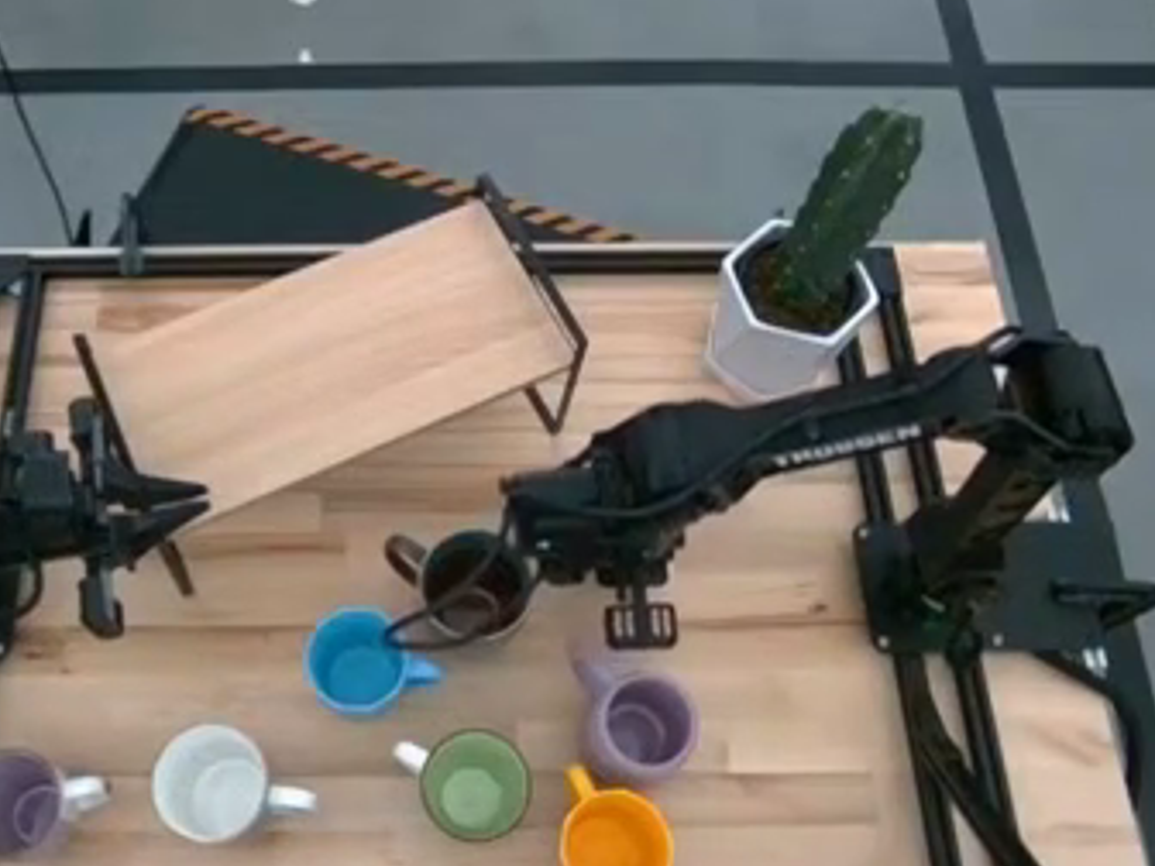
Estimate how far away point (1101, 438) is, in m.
0.673
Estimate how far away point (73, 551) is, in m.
0.818
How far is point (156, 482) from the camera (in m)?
0.834
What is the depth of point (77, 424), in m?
0.836
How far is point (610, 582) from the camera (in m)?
0.905
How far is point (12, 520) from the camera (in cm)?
80.4
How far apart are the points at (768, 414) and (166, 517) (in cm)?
43.8
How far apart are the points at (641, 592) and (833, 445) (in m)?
0.238
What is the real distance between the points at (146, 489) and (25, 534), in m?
0.092
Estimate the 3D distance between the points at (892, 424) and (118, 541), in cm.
53.2
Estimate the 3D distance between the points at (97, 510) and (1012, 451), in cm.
63.5
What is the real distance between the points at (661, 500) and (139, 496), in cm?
39.7
